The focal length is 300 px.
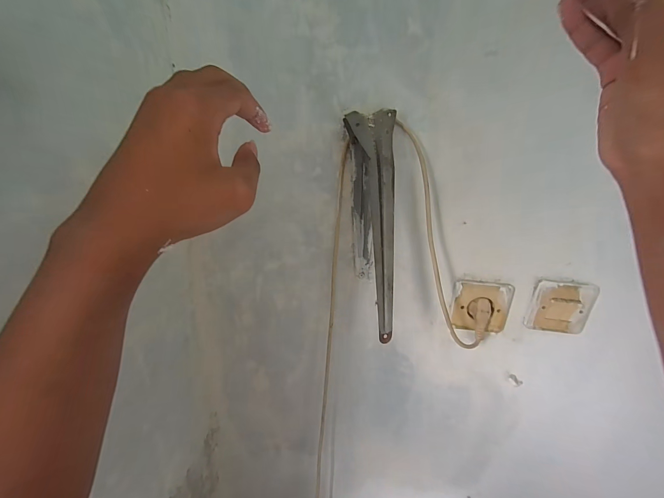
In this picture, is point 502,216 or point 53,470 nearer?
point 53,470

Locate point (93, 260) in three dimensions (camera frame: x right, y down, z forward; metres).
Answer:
(-0.129, 0.006, 0.160)

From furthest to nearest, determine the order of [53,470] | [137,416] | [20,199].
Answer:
1. [137,416]
2. [20,199]
3. [53,470]

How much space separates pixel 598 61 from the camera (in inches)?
8.84

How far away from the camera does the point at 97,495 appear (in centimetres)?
33.9

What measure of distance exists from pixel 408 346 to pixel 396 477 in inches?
11.67

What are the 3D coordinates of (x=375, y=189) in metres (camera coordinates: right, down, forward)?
(0.049, -0.069, 0.340)

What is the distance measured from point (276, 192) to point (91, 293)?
0.289m

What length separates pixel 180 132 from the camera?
0.569ft

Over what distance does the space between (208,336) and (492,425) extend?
0.514 metres

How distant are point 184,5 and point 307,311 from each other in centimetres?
43.8

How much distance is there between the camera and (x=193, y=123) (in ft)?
0.578

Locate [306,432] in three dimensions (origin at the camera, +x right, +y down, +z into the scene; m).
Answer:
(-0.049, 0.357, 0.575)

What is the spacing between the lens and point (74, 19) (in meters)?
0.272

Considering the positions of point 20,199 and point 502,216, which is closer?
point 20,199

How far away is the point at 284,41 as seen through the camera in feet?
1.189

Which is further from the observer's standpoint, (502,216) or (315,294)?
(315,294)

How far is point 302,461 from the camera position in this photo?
601 millimetres

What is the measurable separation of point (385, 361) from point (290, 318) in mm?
176

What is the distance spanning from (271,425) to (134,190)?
551 mm

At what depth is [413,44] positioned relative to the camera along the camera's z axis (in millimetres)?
354

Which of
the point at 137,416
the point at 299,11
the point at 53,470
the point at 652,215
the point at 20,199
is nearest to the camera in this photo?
the point at 53,470

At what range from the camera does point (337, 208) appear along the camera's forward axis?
0.420 meters
